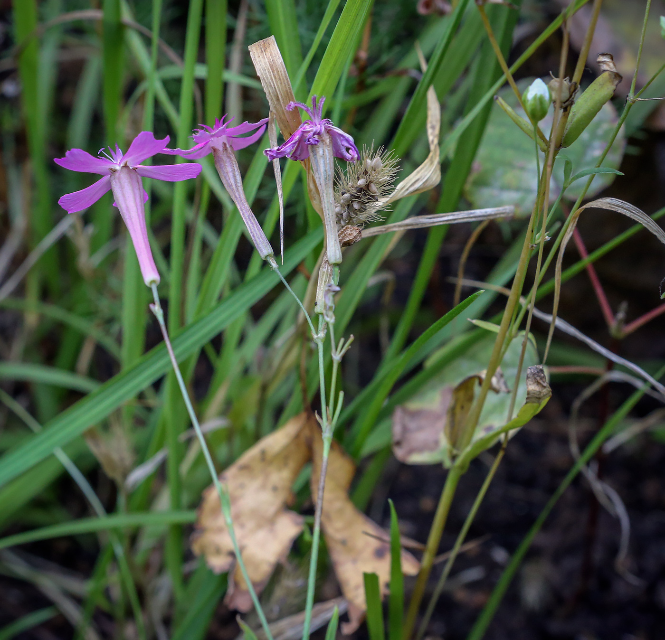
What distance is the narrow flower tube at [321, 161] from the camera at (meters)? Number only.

0.161

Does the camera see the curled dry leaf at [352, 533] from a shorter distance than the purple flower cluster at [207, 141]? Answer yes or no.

no

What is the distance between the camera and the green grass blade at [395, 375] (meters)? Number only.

0.210

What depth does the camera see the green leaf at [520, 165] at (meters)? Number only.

0.250

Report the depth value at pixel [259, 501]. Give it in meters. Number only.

0.226

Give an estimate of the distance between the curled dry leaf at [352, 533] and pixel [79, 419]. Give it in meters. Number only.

0.085

